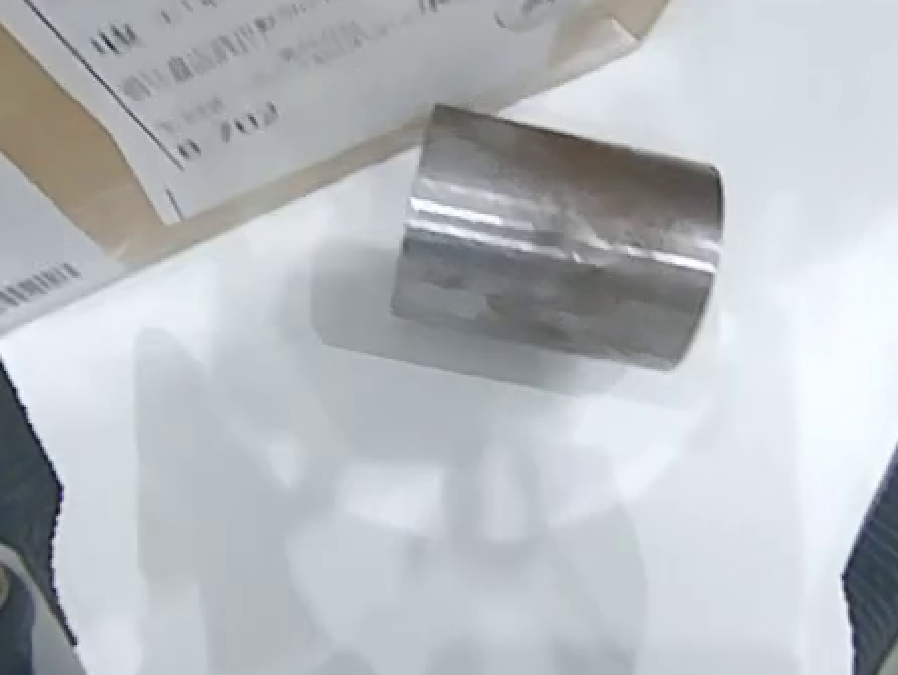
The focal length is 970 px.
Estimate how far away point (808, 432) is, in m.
0.178
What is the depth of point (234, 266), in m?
0.175
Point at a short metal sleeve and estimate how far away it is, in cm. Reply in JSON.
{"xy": [560, 262], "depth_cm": 14.9}
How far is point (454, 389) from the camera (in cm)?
17.4
